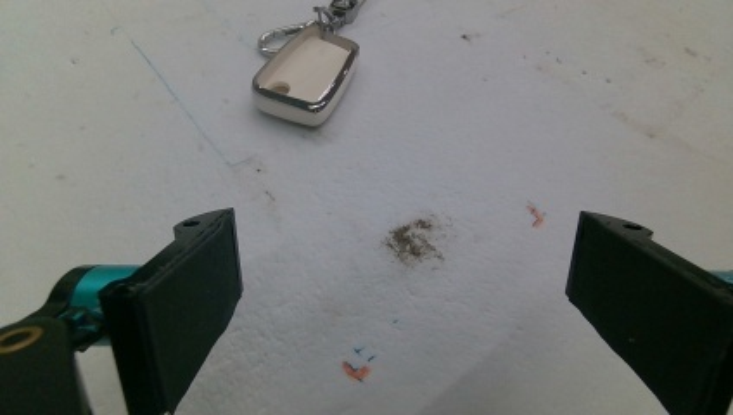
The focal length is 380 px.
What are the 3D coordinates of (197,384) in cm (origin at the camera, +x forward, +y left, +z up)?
(11.8, 5.3, -5.6)

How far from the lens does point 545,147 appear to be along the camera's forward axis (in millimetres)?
186

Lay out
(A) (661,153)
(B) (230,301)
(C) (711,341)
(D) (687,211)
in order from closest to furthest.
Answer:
1. (C) (711,341)
2. (B) (230,301)
3. (D) (687,211)
4. (A) (661,153)

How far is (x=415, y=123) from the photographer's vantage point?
0.19 meters

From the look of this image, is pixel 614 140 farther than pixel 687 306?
Yes

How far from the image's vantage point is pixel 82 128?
7.12 inches

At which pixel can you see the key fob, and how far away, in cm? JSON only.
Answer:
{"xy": [306, 73], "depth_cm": 19.5}

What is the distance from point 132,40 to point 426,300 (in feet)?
0.75

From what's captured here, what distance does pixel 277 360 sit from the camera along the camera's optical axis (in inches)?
4.87

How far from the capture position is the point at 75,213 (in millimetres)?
153

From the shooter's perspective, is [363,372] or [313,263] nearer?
[363,372]

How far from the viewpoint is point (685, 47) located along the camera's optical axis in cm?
24.9

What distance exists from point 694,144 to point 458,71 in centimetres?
12.8

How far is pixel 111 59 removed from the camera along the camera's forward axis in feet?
0.70

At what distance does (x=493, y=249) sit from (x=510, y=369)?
0.149 feet

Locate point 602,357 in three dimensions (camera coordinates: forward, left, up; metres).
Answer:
(0.129, -0.082, -0.052)

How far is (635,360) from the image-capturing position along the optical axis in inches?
3.06

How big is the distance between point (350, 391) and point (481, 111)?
151mm
